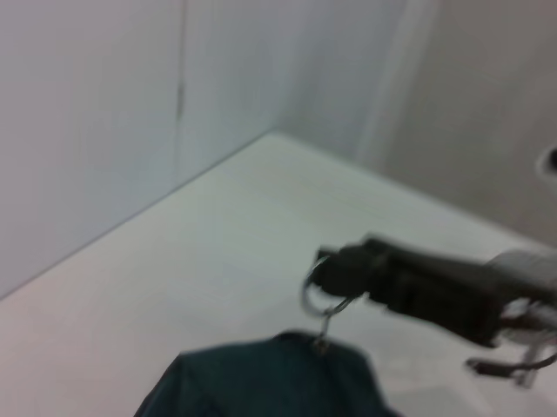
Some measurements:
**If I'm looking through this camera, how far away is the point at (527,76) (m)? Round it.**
1.18 m from the camera.

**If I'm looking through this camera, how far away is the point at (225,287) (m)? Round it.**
0.56 m from the camera.

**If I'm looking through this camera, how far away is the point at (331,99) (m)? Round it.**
0.98 m from the camera.

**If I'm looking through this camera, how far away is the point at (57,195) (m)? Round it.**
0.48 m from the camera.

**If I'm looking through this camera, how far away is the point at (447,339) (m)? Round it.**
0.56 m from the camera.

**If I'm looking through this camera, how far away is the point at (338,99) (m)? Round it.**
1.01 m from the camera.

